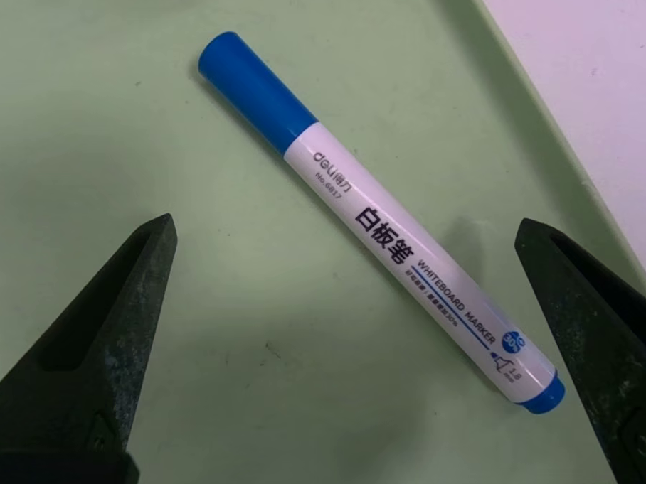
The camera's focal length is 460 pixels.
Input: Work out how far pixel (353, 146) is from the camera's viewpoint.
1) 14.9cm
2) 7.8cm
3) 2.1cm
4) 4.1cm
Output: 1
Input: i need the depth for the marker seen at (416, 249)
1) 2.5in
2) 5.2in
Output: 2
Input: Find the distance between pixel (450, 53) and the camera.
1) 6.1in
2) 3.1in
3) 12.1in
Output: 1
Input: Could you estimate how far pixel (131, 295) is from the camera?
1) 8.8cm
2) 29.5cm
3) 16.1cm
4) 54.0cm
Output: 1
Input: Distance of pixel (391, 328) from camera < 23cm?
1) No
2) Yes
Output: 2
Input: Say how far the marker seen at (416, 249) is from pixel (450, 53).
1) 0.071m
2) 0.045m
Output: 1
